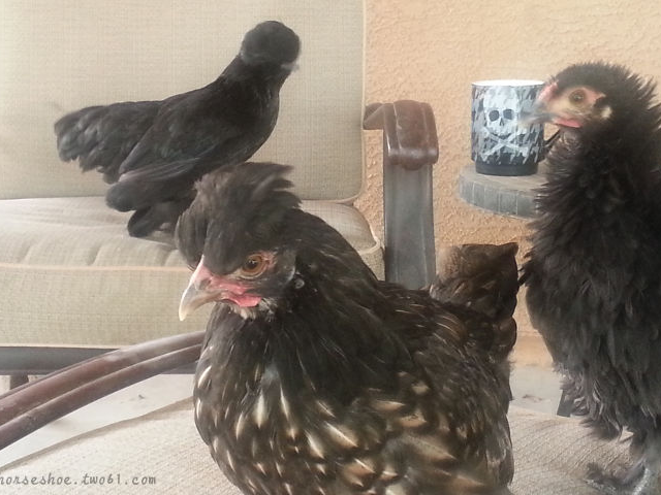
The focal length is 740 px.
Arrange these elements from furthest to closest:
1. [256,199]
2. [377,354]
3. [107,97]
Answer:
1. [107,97]
2. [377,354]
3. [256,199]

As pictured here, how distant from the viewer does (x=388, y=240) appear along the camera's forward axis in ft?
3.40

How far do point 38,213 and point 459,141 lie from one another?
2.76ft

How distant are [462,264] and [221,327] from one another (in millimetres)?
306

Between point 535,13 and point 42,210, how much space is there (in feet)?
3.28

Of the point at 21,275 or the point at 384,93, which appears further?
the point at 384,93

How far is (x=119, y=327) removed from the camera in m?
1.00

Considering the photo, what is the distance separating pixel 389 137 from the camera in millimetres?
1085

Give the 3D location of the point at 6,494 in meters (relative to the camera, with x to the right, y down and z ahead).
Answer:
(-0.30, 0.23, 0.70)

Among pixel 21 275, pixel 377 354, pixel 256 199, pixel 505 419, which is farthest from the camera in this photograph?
pixel 21 275

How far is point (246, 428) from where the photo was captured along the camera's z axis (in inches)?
19.9

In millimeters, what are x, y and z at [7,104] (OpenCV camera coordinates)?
(-597, -264, 1369)

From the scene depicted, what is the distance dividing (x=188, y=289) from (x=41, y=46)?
3.57ft

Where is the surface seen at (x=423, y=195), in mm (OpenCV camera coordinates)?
(130, -72, 1035)

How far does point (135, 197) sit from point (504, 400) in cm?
66

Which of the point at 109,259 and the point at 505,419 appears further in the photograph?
the point at 109,259

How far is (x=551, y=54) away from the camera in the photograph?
4.85 feet

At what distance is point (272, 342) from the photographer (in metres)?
0.49

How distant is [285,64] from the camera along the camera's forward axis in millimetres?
1096

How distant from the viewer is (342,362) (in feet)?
1.65

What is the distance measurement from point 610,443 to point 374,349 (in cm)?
51

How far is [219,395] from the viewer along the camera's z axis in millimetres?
518

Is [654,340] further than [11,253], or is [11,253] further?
[11,253]
